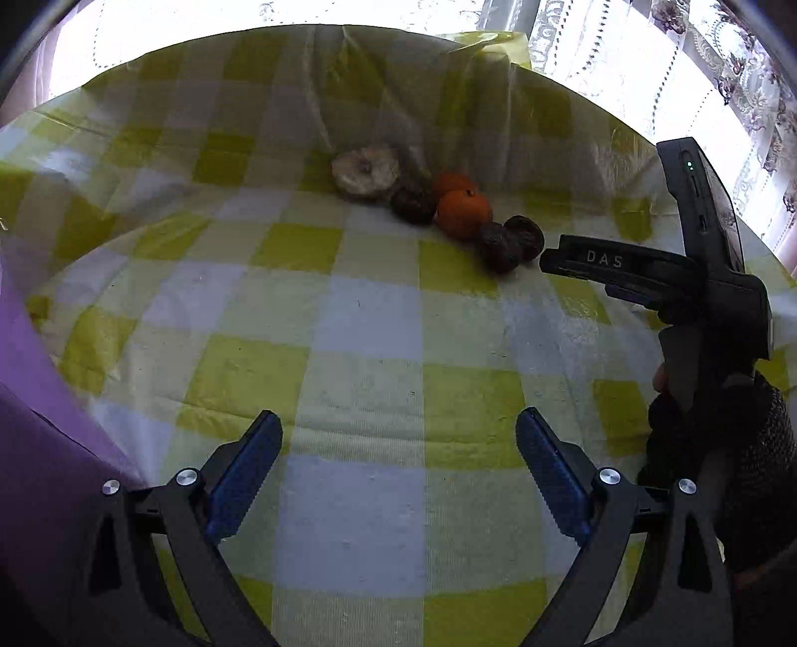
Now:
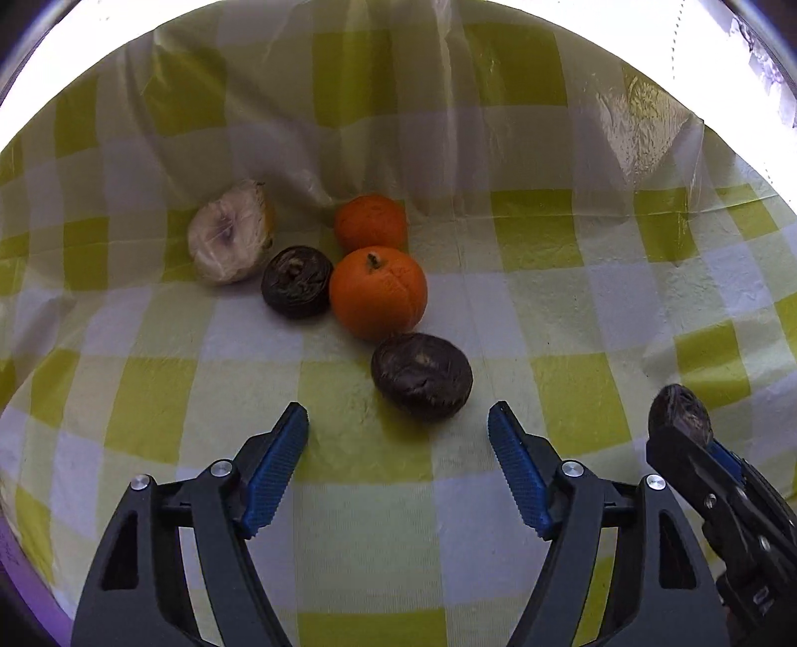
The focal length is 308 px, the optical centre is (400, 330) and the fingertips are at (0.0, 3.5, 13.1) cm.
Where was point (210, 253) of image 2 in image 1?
[354, 177]
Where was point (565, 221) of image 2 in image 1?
[565, 208]
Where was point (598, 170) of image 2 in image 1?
[588, 180]
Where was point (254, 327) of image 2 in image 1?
[386, 222]
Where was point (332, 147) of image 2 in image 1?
[436, 139]
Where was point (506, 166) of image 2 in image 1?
[533, 170]
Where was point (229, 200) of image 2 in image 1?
[369, 151]
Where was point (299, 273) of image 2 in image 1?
[420, 197]
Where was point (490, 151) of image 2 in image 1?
[525, 160]
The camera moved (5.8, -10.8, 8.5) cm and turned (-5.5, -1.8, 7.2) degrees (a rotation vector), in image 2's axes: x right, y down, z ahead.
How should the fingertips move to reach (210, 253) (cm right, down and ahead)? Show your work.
In image 1: (354, 177)
Lens distortion: too large to triangulate
Depth ≈ 15.0 cm
Right of the camera ≈ -11.1 cm
Down from the camera ≈ -4.5 cm
Offset = (right, down, depth) - fingertips = (-11.1, -4.5, 15.0) - (0.0, 3.5, 13.1) = (-11.1, -8.0, 1.9) cm
Between the fingers? no
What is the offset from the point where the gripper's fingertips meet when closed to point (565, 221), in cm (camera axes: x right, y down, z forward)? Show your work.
In image 1: (565, 208)
Lens distortion: too large to triangulate
Depth ≈ 17.6 cm
Right of the camera ≈ 11.1 cm
Down from the camera ≈ -7.3 cm
Offset = (right, down, depth) - fingertips = (11.1, -7.3, 17.6) - (0.0, 3.5, 13.1) = (11.1, -10.8, 4.5) cm
Between the fingers? no
